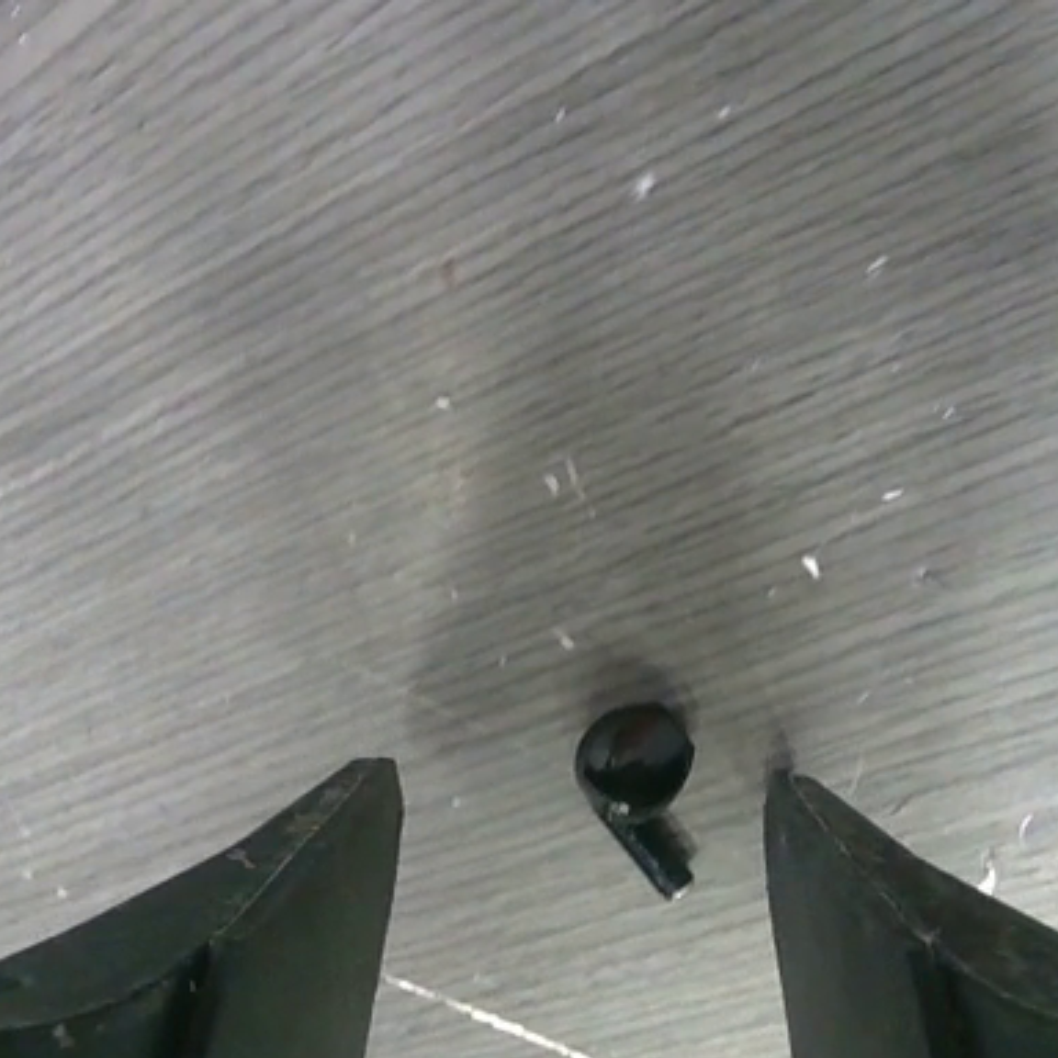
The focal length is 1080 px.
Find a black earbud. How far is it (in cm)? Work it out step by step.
Position in the image: (632, 759)
Edge pixels: (635, 706), (635, 861)
Size in pixels = 861 − 706 = 155 px
Real size ≈ 2.3 cm
Distance = focal length × real size / size in pixels = 1080 × 2.3 / 155 = 16.0 cm
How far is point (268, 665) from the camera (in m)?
0.157
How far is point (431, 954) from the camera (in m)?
0.179
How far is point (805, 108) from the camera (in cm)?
11.4
